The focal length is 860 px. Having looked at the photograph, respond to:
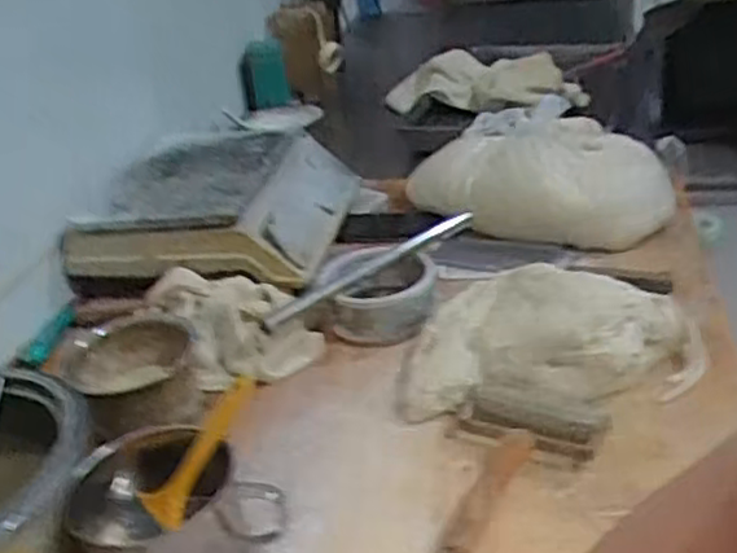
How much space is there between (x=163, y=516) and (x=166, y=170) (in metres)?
0.52

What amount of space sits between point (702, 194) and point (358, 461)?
1549 mm

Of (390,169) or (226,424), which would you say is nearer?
(226,424)

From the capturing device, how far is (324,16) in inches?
65.27

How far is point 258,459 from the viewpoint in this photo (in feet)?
2.50

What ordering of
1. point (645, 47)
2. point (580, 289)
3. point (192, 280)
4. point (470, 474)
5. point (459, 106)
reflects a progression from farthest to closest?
point (645, 47), point (459, 106), point (192, 280), point (580, 289), point (470, 474)

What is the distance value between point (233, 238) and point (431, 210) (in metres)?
0.28

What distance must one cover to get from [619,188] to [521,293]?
11.53 inches

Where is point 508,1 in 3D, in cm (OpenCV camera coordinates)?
(33.6, -65.9, 205.7)

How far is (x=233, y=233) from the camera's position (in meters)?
0.98

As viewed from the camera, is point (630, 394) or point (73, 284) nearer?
point (630, 394)

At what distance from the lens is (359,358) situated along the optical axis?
0.95 metres

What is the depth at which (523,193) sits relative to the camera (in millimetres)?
1055

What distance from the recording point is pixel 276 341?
906 mm

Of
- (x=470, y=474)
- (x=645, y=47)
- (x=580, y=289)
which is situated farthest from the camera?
(x=645, y=47)

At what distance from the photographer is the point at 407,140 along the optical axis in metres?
1.43

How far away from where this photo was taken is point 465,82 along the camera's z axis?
4.952ft

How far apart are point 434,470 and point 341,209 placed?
0.46 m

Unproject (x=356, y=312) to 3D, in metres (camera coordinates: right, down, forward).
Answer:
(-0.012, 0.039, 0.916)

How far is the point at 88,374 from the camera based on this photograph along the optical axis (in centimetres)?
86.9

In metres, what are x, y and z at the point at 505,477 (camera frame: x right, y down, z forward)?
(0.119, 0.174, 0.747)

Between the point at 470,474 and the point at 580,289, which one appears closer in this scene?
the point at 470,474

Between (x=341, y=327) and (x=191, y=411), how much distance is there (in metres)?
0.19
